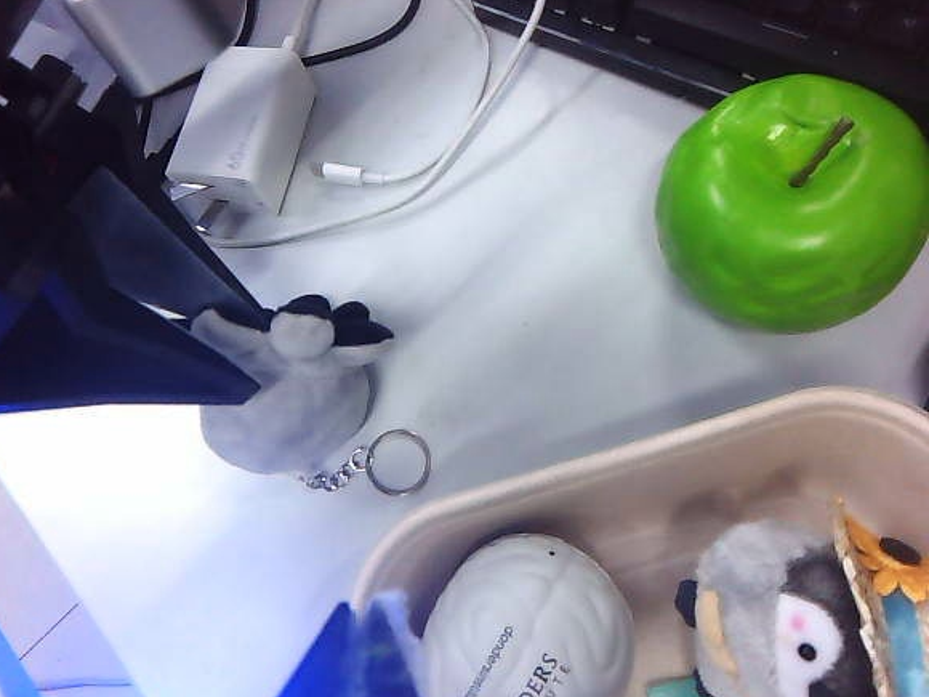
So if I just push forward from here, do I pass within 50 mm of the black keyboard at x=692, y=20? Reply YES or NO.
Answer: NO
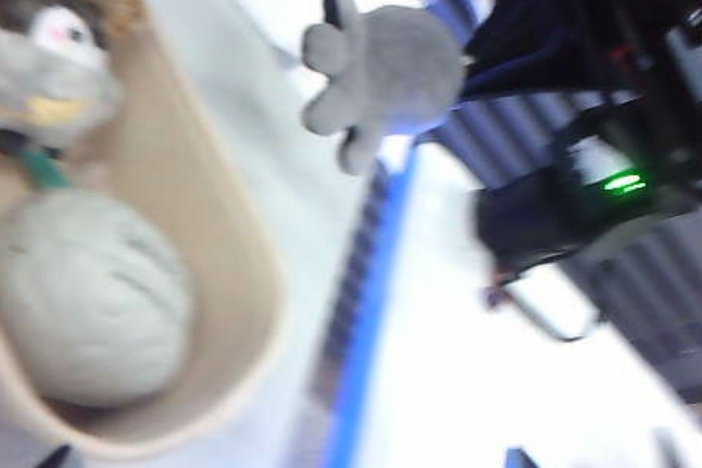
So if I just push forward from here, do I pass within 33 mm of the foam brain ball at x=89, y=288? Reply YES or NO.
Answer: NO
